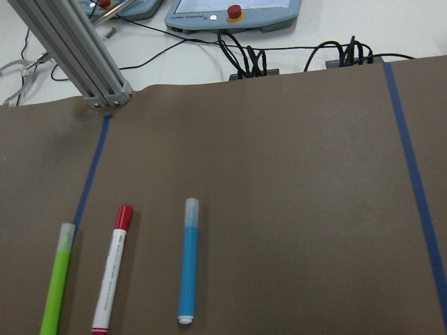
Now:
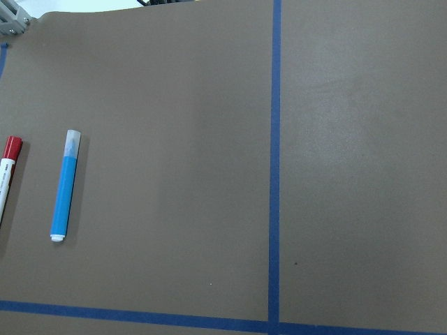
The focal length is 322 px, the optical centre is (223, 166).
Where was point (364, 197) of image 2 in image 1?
out of view
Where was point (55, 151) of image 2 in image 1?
[169, 221]
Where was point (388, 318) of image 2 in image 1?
out of view
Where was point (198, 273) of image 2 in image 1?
out of view
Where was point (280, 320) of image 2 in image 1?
out of view
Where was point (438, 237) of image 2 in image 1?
out of view
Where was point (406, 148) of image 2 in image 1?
out of view
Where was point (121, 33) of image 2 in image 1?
[227, 102]
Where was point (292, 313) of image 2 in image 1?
out of view
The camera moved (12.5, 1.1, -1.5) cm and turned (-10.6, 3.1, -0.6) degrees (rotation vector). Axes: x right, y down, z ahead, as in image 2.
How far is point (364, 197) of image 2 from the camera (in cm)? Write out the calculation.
In image 1: out of view, so can't triangulate
Depth ≈ 31.7 cm
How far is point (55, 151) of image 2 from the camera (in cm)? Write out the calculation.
In image 1: (169, 221)
Lens distortion: small
Corrected for the turn = (169, 221) rotated by (10.6, -3.1, 0.6) degrees = (151, 160)
Parallax in x = 151 − 55 = 96 px
Pixels from centre = 151 − 223 = -72 px
Depth = (focal length × move right − pixels from centre × move ahead) / parallax = (322 × 12.5 − (-72) × (-1.5)) / 96 = (4025 − 108) / 96 = 3917 / 96 = 40.8 cm
